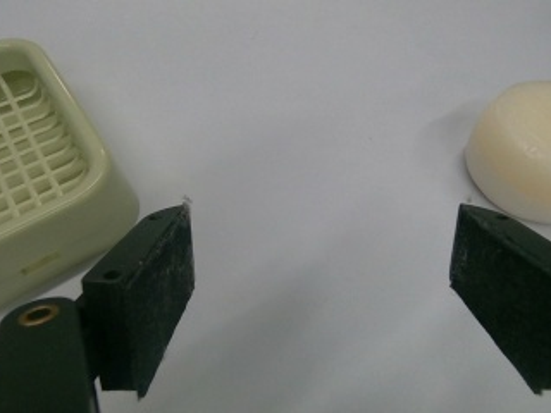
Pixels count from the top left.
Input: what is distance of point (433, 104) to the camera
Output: About 21.3 centimetres.
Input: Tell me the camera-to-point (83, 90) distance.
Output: About 21.9 centimetres.
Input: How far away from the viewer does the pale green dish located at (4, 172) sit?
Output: About 16.6 centimetres.
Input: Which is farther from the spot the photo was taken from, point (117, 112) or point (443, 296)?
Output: Point (117, 112).
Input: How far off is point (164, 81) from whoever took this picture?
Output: About 22.3 centimetres.
